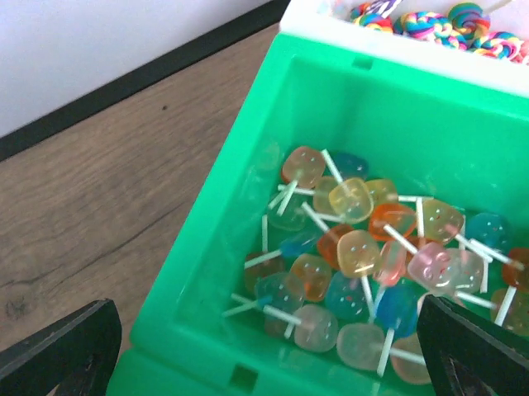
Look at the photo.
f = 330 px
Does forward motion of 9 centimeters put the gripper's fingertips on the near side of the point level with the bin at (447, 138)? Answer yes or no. No
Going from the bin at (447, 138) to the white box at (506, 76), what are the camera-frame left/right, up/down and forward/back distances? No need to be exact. Right by 1 centimeter, up by 2 centimeters and back by 2 centimeters
